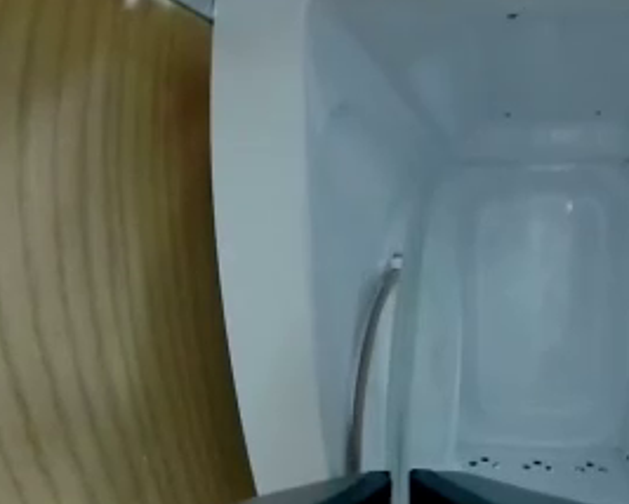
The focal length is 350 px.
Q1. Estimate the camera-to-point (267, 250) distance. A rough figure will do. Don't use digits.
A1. three inches

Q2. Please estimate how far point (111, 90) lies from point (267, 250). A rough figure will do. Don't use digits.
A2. two inches

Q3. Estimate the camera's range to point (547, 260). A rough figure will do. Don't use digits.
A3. eleven inches

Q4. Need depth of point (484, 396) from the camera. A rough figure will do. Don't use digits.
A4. twelve inches

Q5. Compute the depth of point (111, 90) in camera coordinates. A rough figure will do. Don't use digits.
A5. three inches

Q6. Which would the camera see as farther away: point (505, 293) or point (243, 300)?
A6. point (505, 293)

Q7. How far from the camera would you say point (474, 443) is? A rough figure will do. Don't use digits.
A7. twelve inches

